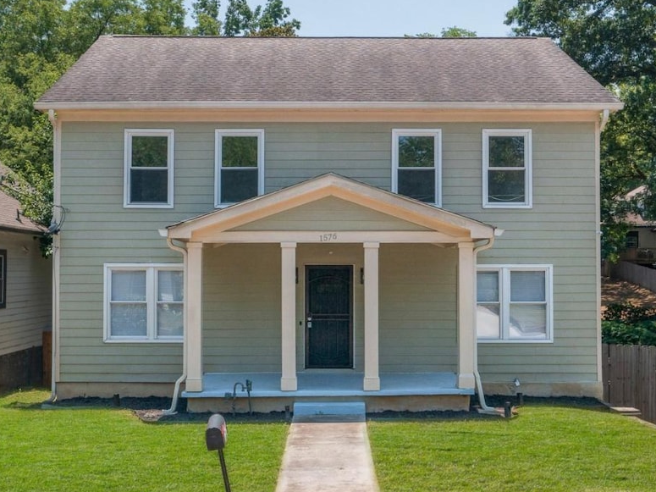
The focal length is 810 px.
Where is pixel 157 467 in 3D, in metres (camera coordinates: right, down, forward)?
(-1.92, 2.50, 9.14)

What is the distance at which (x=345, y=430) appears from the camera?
11.5m

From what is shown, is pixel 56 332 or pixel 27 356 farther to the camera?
pixel 27 356

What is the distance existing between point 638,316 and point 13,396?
2318cm

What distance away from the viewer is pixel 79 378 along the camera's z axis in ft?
47.2

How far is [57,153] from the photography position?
565 inches

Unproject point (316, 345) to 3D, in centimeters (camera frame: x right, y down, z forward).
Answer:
(-22, 185, 1495)

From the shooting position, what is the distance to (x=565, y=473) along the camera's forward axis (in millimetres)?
8933

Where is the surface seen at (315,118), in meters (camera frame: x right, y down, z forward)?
(-0.23, -2.29, 14.50)

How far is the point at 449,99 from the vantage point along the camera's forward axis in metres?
14.3

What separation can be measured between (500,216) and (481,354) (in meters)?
2.51

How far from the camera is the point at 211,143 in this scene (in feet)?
47.6

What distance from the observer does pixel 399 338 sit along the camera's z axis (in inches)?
579

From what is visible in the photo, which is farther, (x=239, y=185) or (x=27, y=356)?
(x=27, y=356)

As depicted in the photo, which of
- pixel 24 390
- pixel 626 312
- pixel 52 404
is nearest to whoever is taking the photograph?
pixel 52 404

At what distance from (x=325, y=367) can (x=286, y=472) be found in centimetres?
564

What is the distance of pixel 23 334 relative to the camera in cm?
1789

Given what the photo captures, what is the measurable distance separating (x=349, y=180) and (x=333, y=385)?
3487 millimetres

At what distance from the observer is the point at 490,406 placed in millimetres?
13602

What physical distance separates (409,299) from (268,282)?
2583 millimetres

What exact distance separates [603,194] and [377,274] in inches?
848

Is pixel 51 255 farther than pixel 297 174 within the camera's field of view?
Yes

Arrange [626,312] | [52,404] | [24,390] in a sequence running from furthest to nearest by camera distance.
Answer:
[626,312] → [24,390] → [52,404]
